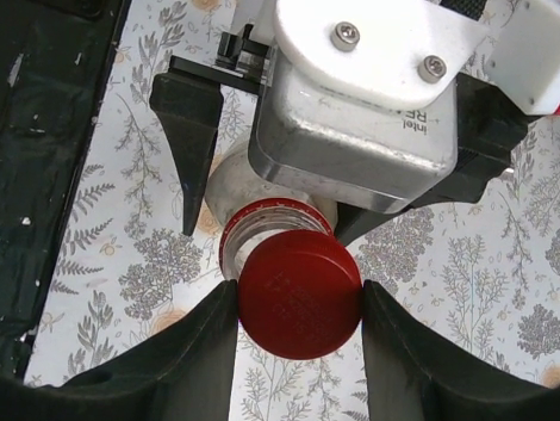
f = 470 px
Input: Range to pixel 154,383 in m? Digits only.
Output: 0.071
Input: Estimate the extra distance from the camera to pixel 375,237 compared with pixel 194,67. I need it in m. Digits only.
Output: 0.275
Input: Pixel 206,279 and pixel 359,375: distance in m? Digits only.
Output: 0.172
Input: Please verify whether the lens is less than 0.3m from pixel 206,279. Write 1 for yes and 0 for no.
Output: 0
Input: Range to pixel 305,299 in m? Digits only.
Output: 0.139
